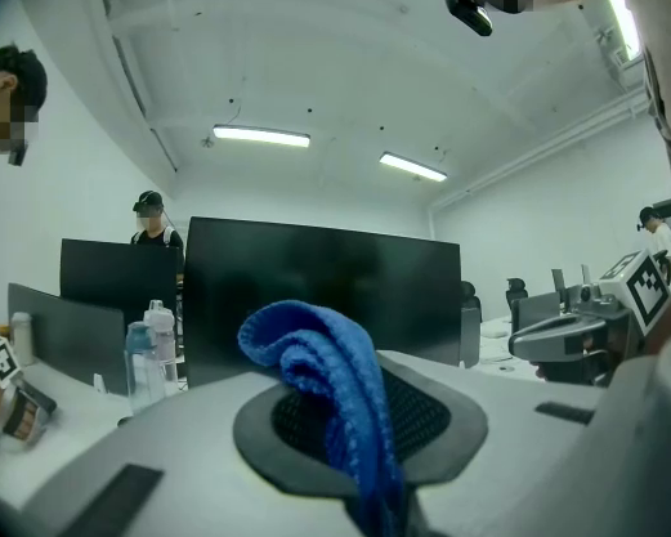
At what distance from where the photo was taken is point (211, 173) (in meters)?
3.014

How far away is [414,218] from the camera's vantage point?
3.970 meters

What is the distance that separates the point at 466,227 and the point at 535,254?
1385mm

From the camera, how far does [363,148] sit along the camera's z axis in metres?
2.851

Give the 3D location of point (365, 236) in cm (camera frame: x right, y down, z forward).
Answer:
(6.1, -6.7, 39.6)

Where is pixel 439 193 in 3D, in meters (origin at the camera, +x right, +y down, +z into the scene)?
(2.261, -1.634, 3.705)

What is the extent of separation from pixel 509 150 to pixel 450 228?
1.882 metres

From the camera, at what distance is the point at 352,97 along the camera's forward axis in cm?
195.0

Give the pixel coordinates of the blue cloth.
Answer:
(332, 385)

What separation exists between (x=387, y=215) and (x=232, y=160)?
10.342 ft

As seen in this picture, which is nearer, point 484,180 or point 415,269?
point 415,269

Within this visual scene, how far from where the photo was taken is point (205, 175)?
299.2 cm

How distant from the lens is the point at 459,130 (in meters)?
2.207

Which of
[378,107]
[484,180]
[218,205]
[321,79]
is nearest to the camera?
[321,79]

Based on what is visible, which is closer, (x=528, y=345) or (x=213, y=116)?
(x=528, y=345)

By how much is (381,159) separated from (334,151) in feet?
3.229

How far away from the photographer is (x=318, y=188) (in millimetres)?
3486

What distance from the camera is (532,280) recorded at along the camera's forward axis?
206.2 cm
